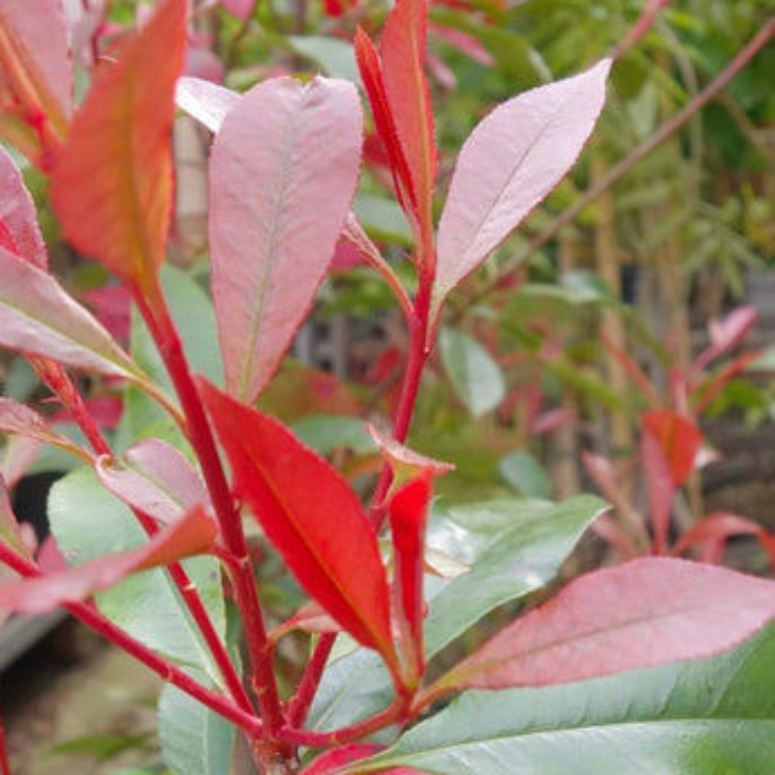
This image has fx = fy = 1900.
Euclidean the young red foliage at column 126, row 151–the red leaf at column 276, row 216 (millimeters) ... 76
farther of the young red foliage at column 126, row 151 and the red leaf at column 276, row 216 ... red leaf
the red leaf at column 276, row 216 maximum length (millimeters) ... 70
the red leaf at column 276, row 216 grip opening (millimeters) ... 29
